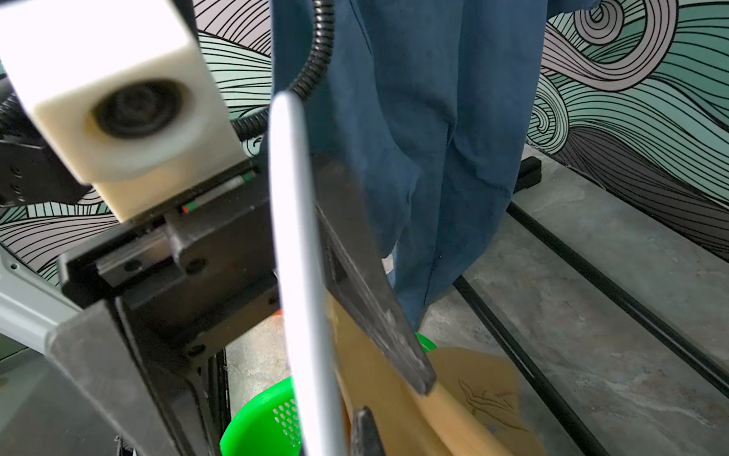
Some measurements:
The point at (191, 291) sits 5.4 inches from the camera.
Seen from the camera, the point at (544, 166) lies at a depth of 29.1 inches.
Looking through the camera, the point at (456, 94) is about 17.7 inches away.
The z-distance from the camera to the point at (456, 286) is 22.5 inches.
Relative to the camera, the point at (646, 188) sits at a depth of 24.5 inches.
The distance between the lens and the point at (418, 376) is 4.6 inches.
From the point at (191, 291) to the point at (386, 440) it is 5.5 inches.
